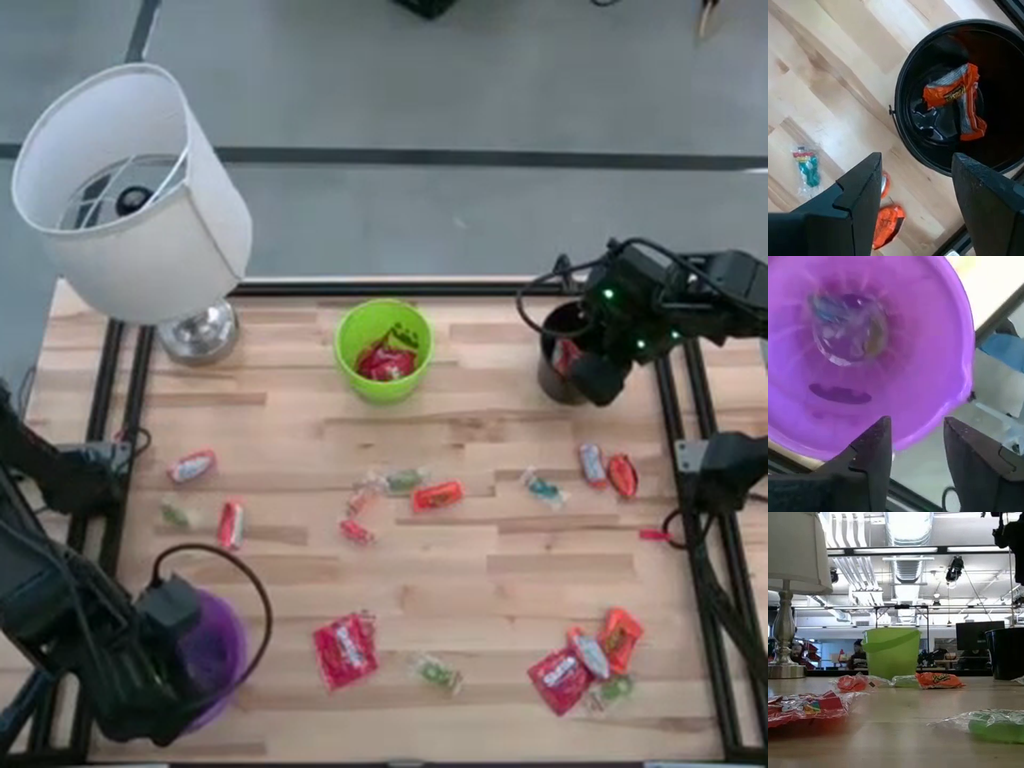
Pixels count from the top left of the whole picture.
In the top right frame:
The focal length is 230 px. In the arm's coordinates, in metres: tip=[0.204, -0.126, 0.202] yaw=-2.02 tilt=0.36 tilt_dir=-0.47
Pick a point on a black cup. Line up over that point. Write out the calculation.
Black cup: at (1009, 92)
Spot straight below the gripper: (911, 147)
Error right in the image ≈ 0.116 m
Error up in the image ≈ 0.058 m
Image right, in the arm's axes = (cos(yaw), sin(yaw)) = (cos(-2.02), sin(-2.02)) = (-0.434, -0.901)
Image up, in the arm's axes = (-sin(yaw), cos(yaw)) = (0.901, -0.434)
Move = error right × image right + error up × image up = 0.116 × (-0.434, -0.901) + 0.058 × (0.901, -0.434) = (0.002, -0.130) m
Target = tip + move = (0.204, -0.126) + (0.002, -0.130) = (0.206, -0.256) m
Distance to move = √(0.002² + (-0.130)²) = 0.130 m
Lined up already (within 0.02 m)? 0.130 ≥ 0.02, so no
